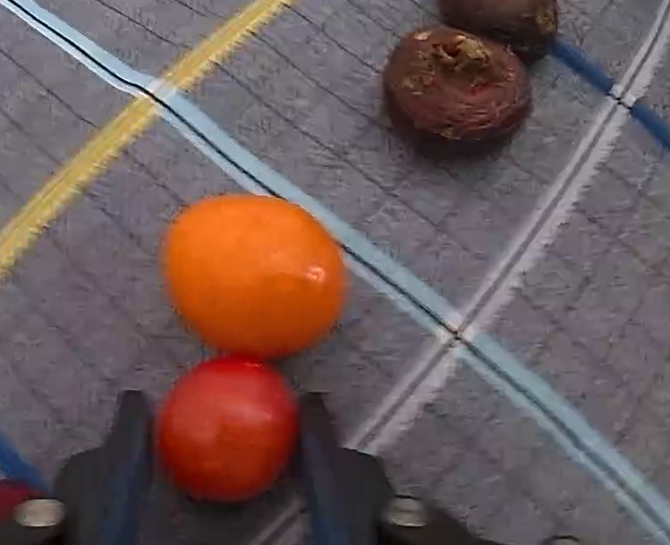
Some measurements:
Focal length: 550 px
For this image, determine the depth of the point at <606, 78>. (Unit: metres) approx. 0.165m
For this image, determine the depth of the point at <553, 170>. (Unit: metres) approx. 0.153m
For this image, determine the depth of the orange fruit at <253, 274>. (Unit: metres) approx. 0.108m
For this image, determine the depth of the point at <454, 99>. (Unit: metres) approx. 0.136m
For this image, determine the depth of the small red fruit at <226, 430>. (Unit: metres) approx. 0.101m
